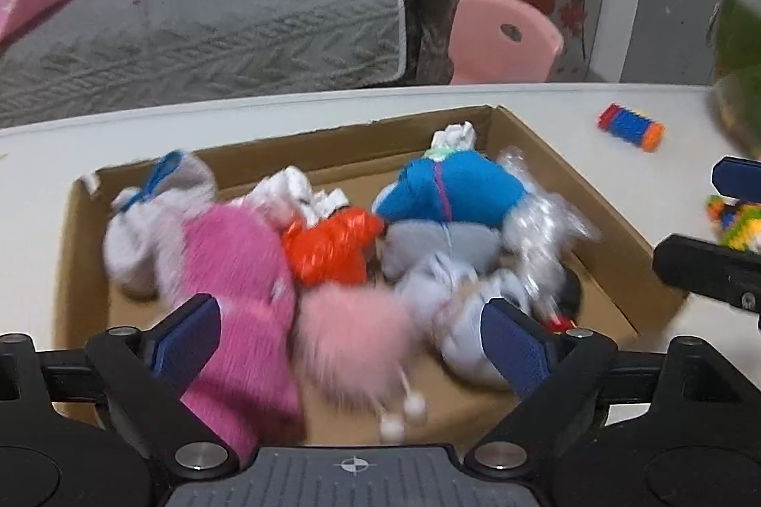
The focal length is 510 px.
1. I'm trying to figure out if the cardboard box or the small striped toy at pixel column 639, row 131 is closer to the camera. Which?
the cardboard box
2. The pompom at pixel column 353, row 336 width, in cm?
around 5.7 centimetres
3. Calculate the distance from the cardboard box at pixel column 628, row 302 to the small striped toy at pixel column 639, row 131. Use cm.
around 24.1 centimetres
